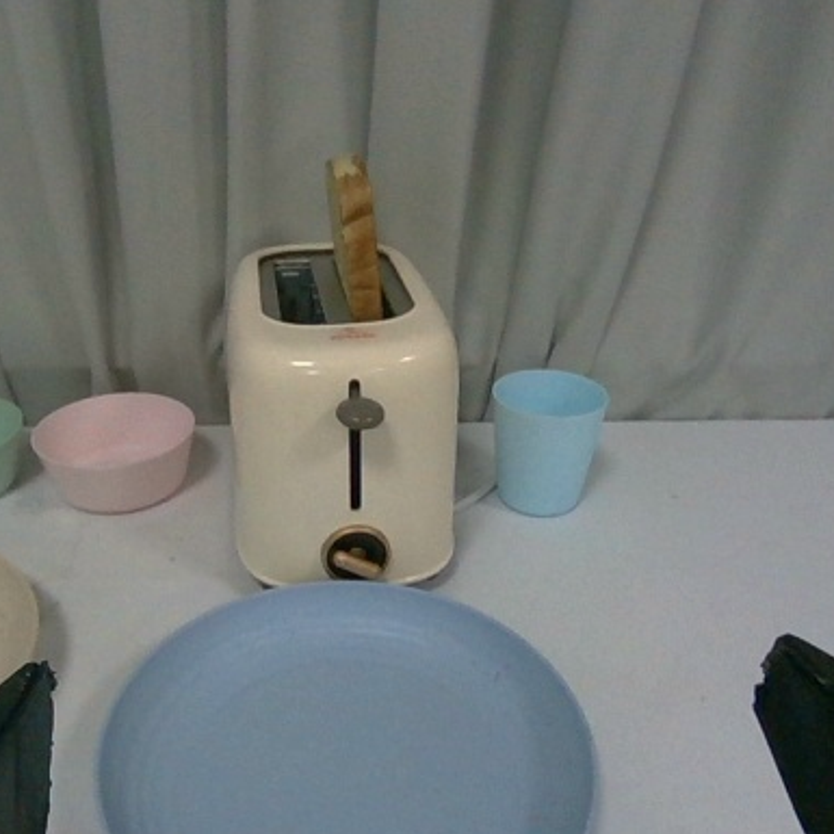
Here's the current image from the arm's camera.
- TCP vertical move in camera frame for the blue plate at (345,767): down
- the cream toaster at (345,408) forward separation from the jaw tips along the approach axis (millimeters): 325
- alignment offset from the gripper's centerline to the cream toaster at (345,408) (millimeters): right: 14, down: 123
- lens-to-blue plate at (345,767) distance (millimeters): 409
